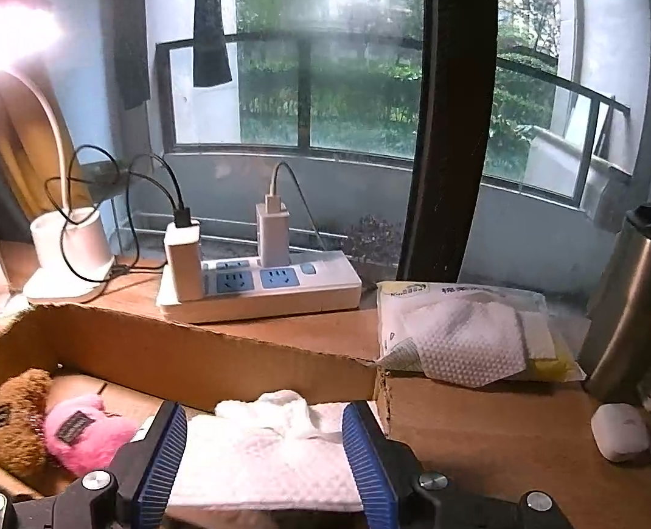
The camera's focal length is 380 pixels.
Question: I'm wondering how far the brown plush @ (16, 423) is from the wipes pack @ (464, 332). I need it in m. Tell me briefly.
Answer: It's about 0.33 m.

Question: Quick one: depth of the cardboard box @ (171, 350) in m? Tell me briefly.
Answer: The camera is 0.22 m from the cardboard box @ (171, 350).

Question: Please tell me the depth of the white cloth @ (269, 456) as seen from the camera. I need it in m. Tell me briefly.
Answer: Depth: 0.14 m.

